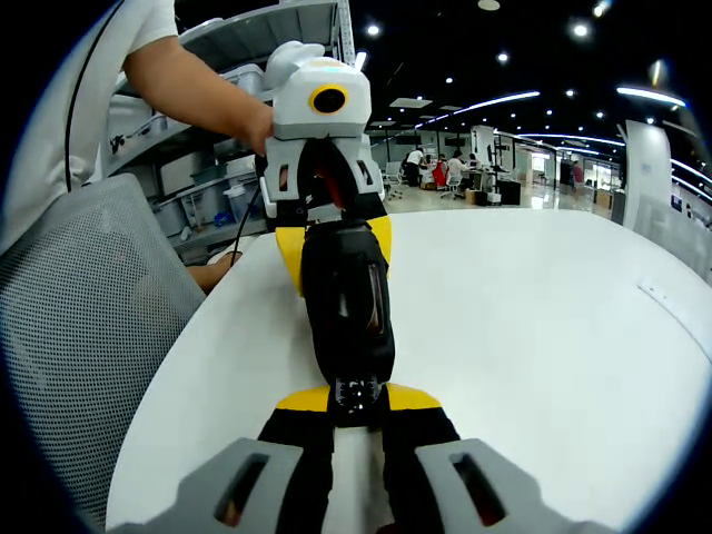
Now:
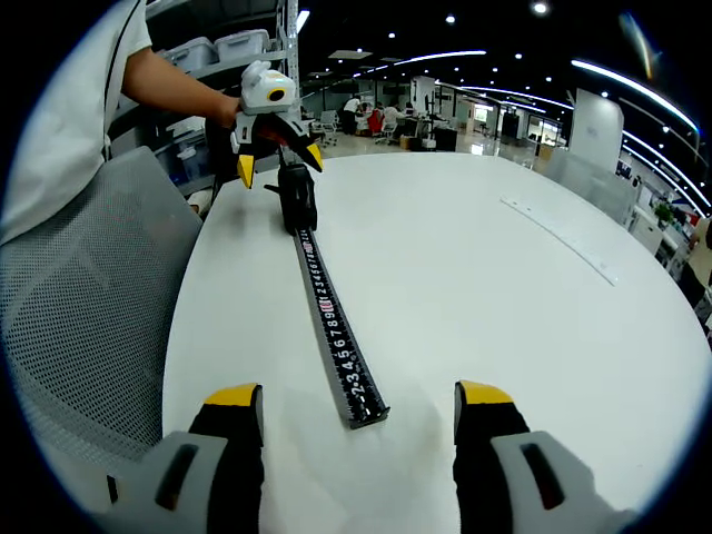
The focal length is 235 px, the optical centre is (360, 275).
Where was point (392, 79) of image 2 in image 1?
[452, 130]
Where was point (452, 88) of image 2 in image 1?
[510, 137]
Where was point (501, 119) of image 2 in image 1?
[558, 167]
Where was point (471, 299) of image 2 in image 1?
out of view
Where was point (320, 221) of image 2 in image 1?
[399, 355]
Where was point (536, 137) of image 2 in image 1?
[592, 182]
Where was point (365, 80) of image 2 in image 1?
[427, 131]
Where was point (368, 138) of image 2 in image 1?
[434, 192]
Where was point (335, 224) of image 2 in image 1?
[431, 366]
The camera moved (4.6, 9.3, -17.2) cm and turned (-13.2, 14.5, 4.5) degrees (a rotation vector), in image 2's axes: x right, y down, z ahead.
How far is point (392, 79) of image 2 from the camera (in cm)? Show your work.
In image 1: (452, 130)
Lens distortion: too large to triangulate
Depth ~ 437.5 cm
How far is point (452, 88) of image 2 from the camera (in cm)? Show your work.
In image 1: (510, 137)
Lens distortion: too large to triangulate
Depth ~ 425.3 cm
